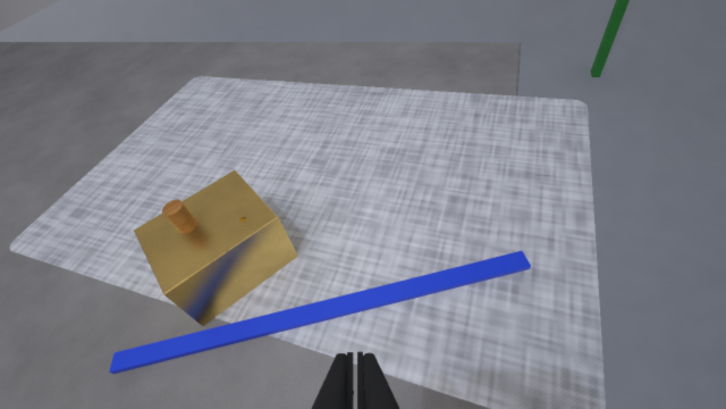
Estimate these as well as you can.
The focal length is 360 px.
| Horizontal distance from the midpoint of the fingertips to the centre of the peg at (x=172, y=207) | 15.2 cm |
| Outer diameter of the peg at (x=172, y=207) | 1.1 cm |
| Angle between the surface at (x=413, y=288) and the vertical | 89 degrees |
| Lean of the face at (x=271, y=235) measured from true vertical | 0 degrees |
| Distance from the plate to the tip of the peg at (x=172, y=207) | 1.7 cm |
